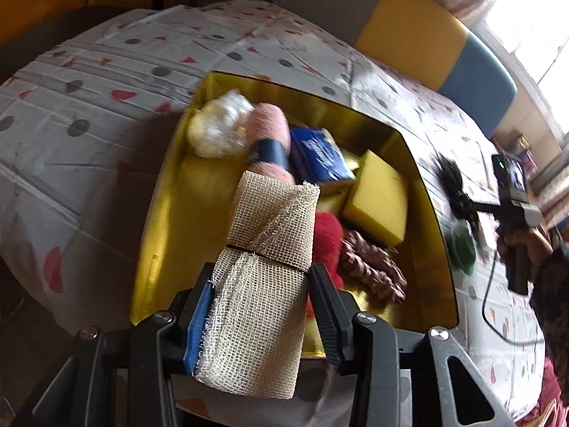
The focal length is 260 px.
To drag a cursor across this photo from the pink fuzzy towel roll seen at (x=267, y=128) to the yellow foam sponge block seen at (x=376, y=207), which way would you move the mouse, left or right?
right
Should someone behind the camera, looking the same way, grab the yellow foam sponge block seen at (x=376, y=207) with their left or right hand if they want to reach across their body?
left
If a caption for this image read 'the pink fuzzy towel roll seen at (x=267, y=128) is on the right, the pink-brown scrunchie seen at (x=364, y=260) is on the left', would the caption contain an error?
yes
Scanning the photo from top to bottom, do you reach the yellow foam sponge block seen at (x=376, y=207) after the pink fuzzy towel roll seen at (x=267, y=128)?
yes
